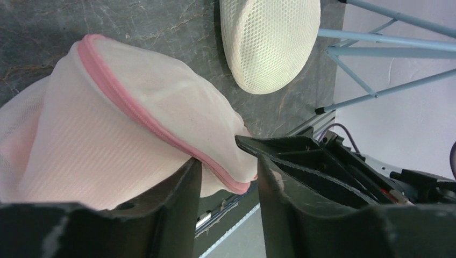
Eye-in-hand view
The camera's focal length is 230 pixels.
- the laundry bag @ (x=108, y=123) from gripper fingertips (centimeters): 8.1
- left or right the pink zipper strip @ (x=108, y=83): left
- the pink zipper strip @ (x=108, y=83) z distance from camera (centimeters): 14.0
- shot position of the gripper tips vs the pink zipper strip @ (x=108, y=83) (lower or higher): lower
